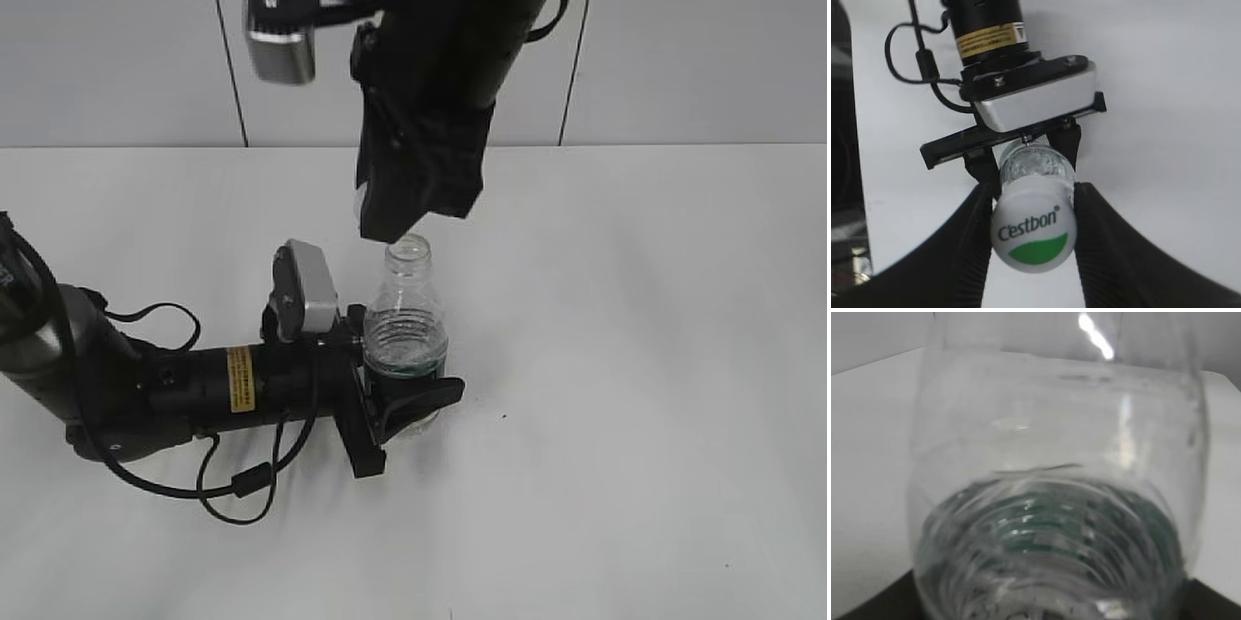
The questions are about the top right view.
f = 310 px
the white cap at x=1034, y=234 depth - 10.2 centimeters
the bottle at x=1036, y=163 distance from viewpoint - 22.8 centimeters
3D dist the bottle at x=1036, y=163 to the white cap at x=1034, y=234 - 12.7 centimeters
